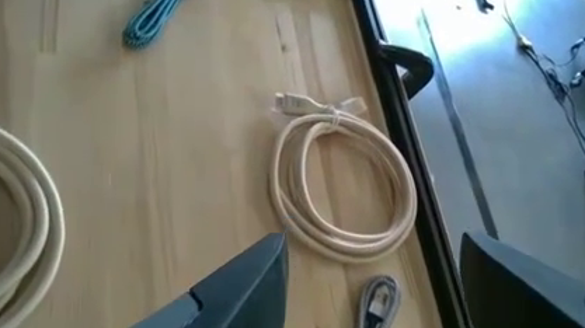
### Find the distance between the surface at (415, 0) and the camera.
240.9 centimeters

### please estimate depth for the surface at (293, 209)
36.5 centimeters

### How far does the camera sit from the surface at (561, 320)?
6.2 centimeters

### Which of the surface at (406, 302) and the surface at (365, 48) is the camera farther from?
the surface at (365, 48)

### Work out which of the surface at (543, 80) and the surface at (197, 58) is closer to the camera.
the surface at (197, 58)

